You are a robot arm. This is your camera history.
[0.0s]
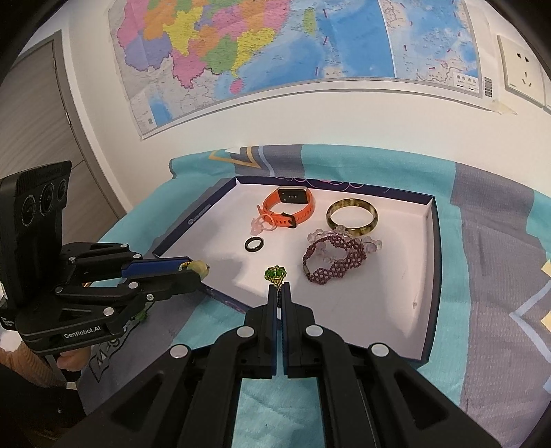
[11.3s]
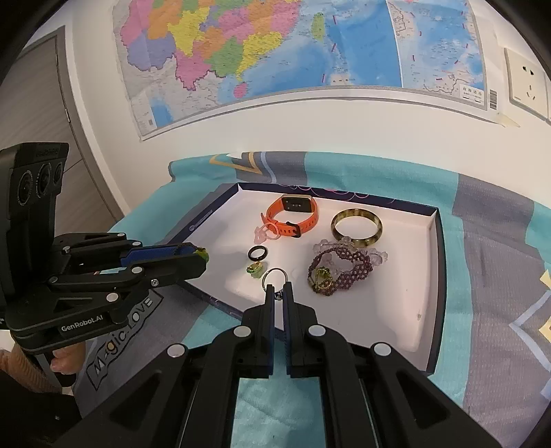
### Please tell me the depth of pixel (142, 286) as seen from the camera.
About 10 cm

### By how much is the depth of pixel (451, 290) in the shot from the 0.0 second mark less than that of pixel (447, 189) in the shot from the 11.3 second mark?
9 cm

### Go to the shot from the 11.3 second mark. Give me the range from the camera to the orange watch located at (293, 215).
About 28 cm

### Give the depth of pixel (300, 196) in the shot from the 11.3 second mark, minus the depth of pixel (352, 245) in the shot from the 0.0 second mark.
8 cm

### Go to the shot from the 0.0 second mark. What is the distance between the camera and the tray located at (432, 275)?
About 14 cm

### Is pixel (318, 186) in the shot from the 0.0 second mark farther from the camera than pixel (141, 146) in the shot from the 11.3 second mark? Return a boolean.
False

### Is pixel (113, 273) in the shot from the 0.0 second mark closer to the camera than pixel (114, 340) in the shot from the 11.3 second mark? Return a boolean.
True

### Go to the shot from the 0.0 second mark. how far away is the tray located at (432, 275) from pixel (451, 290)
About 3 cm

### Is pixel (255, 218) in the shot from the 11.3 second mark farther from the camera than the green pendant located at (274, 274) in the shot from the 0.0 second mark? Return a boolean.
True

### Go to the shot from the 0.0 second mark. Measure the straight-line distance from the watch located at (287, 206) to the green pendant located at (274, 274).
About 17 cm

